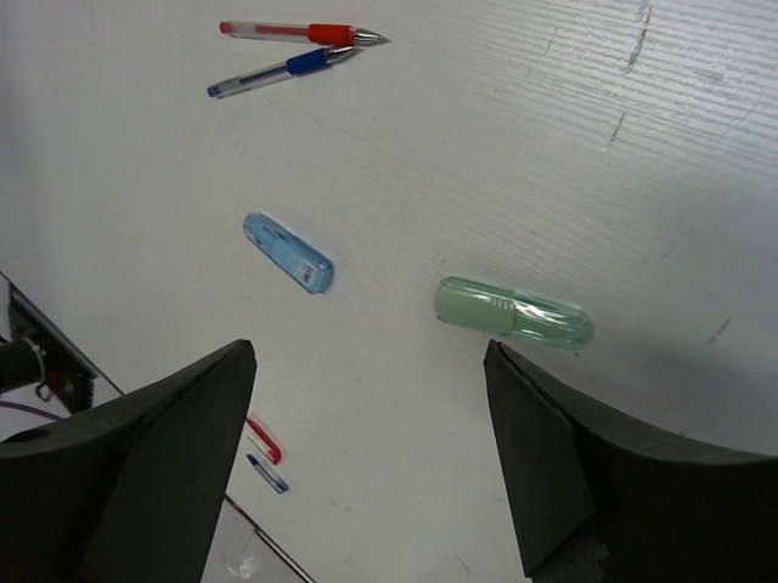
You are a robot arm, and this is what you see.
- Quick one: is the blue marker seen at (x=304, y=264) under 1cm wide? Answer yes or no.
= no
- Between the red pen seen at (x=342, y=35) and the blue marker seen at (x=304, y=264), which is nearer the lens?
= red pen
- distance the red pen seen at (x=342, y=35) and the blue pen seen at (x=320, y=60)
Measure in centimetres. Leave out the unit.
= 2.2
